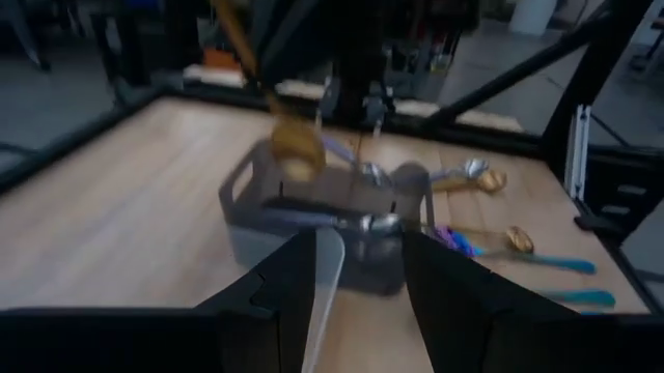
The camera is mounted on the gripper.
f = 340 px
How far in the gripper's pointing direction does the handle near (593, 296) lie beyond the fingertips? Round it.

That'd be 0.19 m.

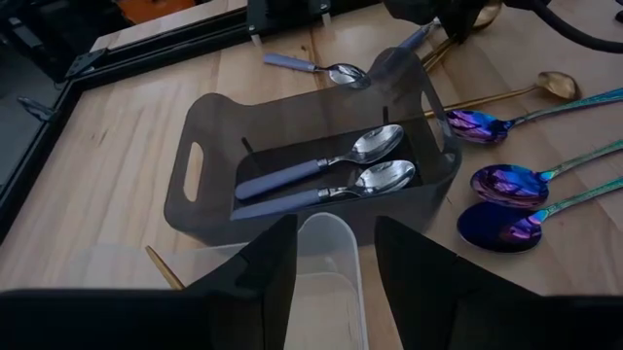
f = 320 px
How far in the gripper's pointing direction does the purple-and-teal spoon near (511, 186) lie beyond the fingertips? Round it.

That'd be 0.11 m.

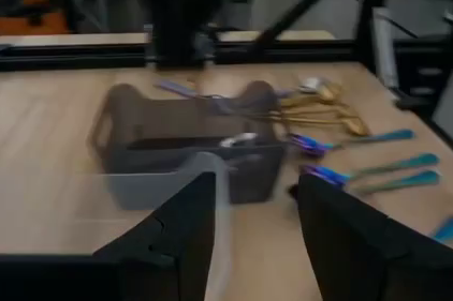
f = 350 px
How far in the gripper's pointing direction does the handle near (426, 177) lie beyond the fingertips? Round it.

That'd be 0.28 m.

